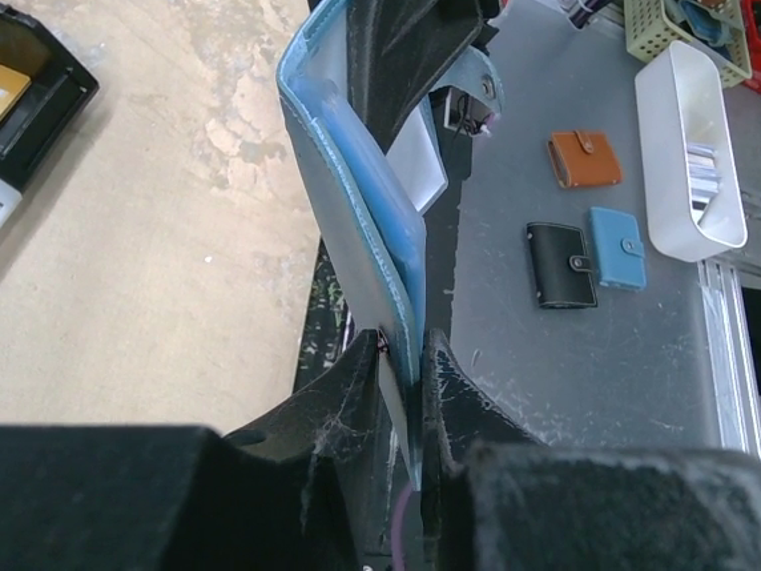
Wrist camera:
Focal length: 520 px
Hey, how wide's the white bin near [679, 85]?
Answer: About 131 millimeters.
How far off is the card holder near [563, 270] from whoever took this picture?
Answer: About 616 millimeters.
